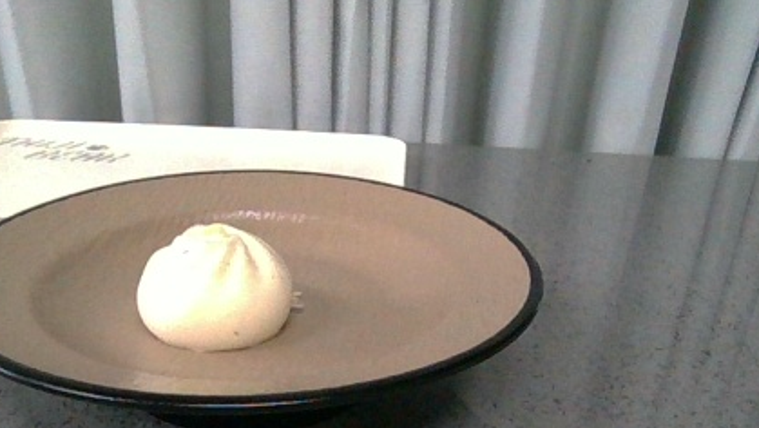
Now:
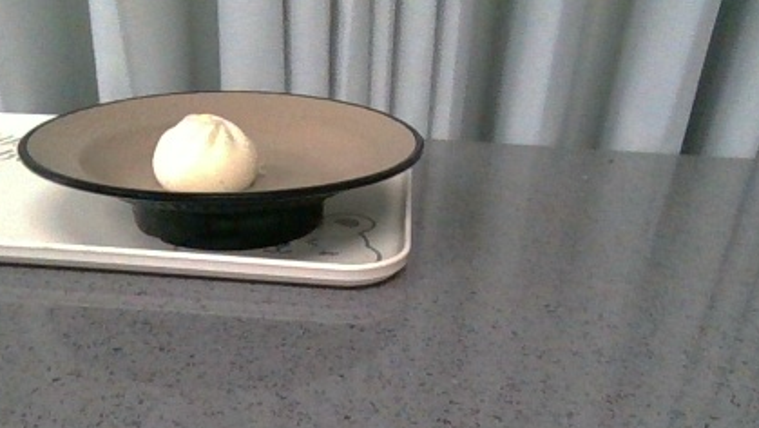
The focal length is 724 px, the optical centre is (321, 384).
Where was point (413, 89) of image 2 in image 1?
[409, 95]
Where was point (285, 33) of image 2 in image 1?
[292, 44]
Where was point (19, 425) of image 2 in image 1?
hidden
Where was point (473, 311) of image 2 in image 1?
hidden
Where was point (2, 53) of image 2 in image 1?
[36, 64]
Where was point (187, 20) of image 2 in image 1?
[203, 33]
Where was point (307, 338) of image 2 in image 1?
hidden
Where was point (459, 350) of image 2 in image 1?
hidden
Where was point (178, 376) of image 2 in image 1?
hidden
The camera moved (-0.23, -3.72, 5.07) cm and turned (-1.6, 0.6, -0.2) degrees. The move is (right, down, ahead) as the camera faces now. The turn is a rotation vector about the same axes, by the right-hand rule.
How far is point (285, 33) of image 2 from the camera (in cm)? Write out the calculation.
Match in image 1: (292, 44)
Lens distortion: small
With the camera's turn undone = (292, 44) rotated by (1.6, -0.6, 0.2) degrees = (285, 19)
Disparity in y = 19 − 33 = -14 px
Pixels from centre = 19 − 384 = -365 px
Depth = (focal length × move down − pixels from centre × move ahead) ÷ disparity = (724 × (-3.72) − (-365) × 5.07) ÷ (-14) = (-2693.28 − (-1850.55)) ÷ (-14) = -842.73 ÷ (-14) = 60.2 cm
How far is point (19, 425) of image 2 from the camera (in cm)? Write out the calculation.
Match in image 1: hidden, so can't triangulate
Estimated depth ≈ 26.0 cm
